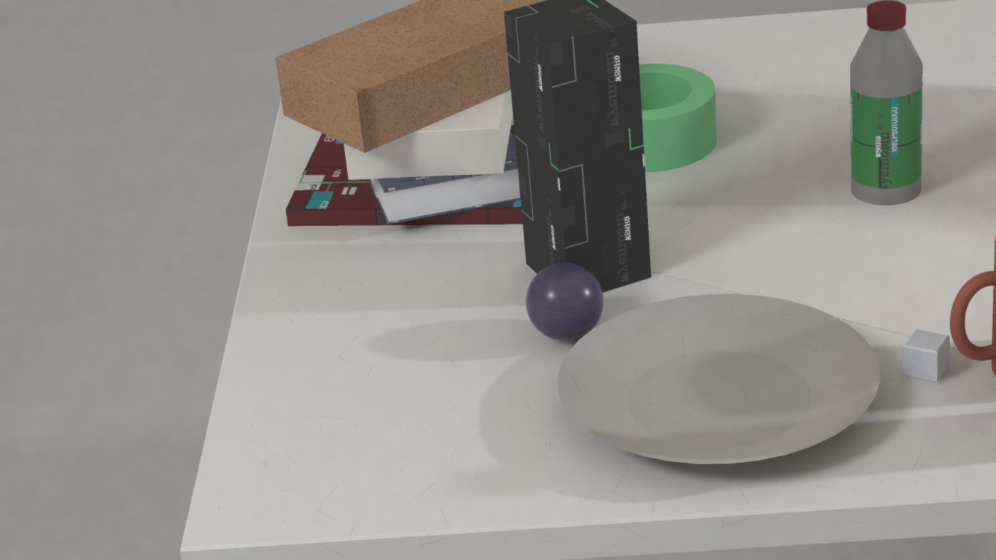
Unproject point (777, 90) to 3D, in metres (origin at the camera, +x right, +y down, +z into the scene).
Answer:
(0.248, -0.168, 1.962)

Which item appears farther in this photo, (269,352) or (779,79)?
(779,79)

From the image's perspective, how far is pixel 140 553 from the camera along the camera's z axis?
2.85m

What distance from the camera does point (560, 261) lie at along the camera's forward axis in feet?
5.43

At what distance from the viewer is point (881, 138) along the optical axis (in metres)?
1.73

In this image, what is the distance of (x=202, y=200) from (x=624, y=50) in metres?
2.21

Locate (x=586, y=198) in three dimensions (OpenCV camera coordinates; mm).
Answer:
(65, -60, 1628)

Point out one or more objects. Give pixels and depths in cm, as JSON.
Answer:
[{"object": "bottle", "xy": [886, 110], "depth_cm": 171.5}, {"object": "ball", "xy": [564, 301], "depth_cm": 157.9}]

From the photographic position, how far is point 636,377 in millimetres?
1555

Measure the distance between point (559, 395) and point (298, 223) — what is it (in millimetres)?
387

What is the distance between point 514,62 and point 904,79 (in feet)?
1.02

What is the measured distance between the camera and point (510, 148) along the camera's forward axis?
5.907 feet

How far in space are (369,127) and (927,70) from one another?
0.55 meters

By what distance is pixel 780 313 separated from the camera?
158.6 cm

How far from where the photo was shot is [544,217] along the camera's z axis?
1657mm

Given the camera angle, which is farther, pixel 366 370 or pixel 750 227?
pixel 750 227

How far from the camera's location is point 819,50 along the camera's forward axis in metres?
2.03

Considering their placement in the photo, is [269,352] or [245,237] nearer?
[269,352]
